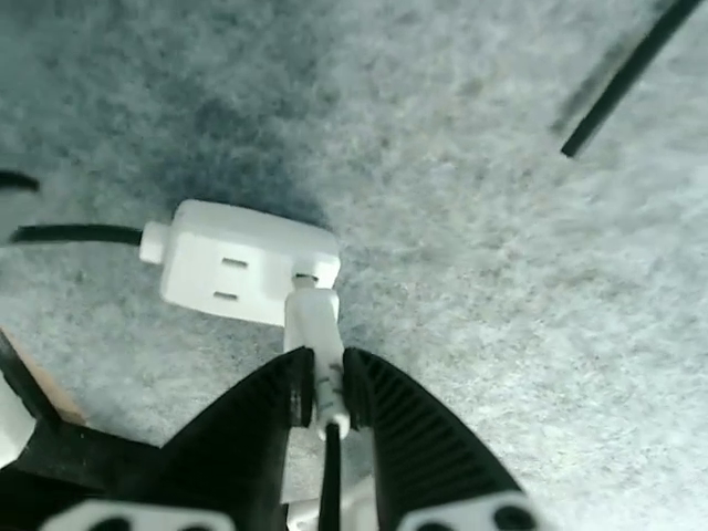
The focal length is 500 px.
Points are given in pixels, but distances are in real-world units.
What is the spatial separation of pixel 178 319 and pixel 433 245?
3.74 inches

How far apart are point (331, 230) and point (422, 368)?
0.240ft

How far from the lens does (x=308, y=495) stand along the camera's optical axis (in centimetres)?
25.0

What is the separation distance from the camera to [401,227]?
0.518 feet

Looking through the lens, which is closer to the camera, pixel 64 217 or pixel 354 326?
pixel 64 217

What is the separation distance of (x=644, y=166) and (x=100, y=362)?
0.201 metres

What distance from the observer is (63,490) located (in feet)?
0.776

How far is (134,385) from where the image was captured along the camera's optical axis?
0.201 m

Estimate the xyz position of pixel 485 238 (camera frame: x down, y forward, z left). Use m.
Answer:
(-0.009, 0.161, -0.038)

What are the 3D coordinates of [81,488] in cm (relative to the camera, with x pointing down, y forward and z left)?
(10.5, 23.5, 13.5)

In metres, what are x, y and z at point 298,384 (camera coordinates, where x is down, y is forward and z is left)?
(0.026, 0.108, 0.015)

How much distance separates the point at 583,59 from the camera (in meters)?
0.127

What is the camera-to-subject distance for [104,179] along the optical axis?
14.7 centimetres

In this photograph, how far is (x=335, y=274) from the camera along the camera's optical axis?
15.5 centimetres

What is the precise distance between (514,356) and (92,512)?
0.514 ft

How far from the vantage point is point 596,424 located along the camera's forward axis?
0.221 meters

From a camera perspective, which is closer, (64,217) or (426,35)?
(426,35)

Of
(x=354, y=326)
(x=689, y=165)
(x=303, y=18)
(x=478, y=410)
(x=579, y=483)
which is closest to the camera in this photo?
(x=303, y=18)

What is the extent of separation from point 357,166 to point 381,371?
6.1cm

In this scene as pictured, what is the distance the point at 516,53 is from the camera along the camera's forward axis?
0.126 m

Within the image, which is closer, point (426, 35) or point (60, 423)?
point (426, 35)

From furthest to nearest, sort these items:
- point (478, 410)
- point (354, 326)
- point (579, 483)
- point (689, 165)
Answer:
point (579, 483) → point (478, 410) → point (354, 326) → point (689, 165)

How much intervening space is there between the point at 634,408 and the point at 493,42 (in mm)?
170
